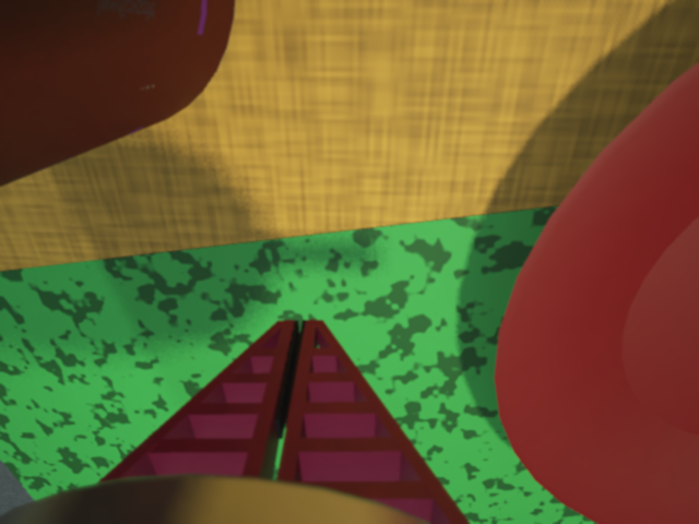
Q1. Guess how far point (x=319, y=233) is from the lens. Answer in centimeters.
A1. 13.0 cm

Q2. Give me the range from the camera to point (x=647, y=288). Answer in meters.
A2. 0.127 m

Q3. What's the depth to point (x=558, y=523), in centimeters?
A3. 19.3 cm

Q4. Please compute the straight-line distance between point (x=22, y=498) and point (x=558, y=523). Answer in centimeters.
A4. 244.3 cm

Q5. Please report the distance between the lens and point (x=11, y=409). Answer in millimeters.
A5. 178 mm

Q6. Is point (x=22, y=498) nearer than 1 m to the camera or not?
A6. no

